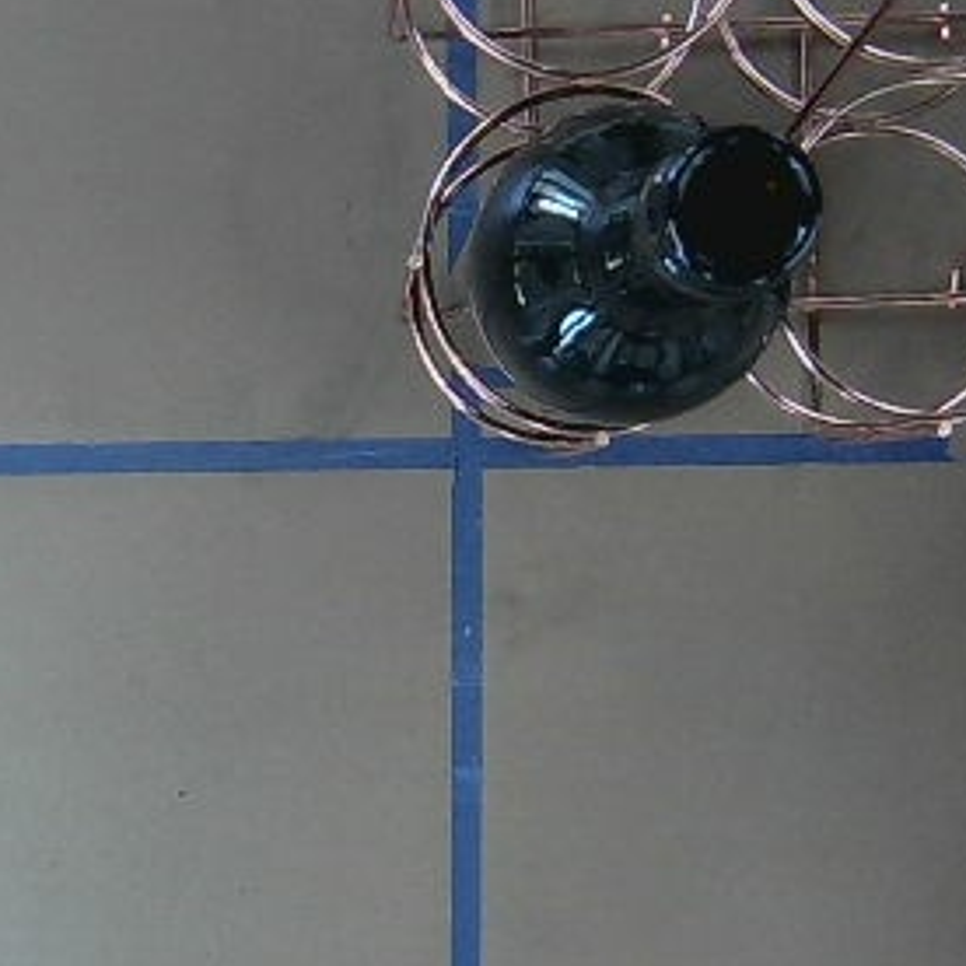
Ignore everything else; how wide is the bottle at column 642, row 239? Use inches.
2.8
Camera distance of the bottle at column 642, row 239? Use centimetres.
28.3
